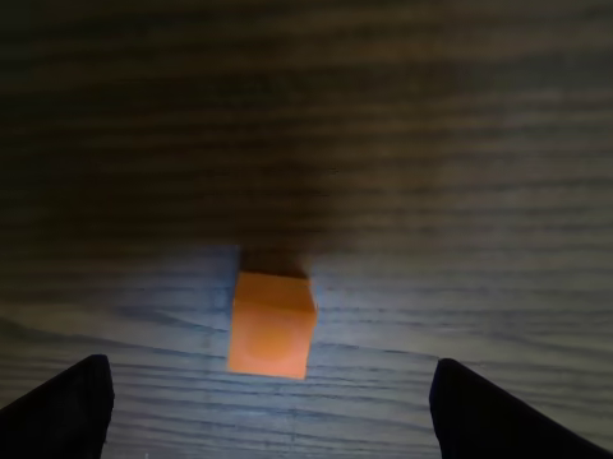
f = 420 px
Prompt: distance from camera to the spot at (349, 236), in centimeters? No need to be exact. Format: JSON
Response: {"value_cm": 15}

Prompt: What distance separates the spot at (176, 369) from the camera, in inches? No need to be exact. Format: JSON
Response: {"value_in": 6}

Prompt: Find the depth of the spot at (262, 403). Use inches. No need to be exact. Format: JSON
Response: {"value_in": 6}

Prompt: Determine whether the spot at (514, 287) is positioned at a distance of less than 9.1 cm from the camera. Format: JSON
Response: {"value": false}

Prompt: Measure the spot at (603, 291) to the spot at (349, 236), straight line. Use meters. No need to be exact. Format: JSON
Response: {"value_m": 0.10}

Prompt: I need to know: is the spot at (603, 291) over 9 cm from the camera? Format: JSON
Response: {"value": true}

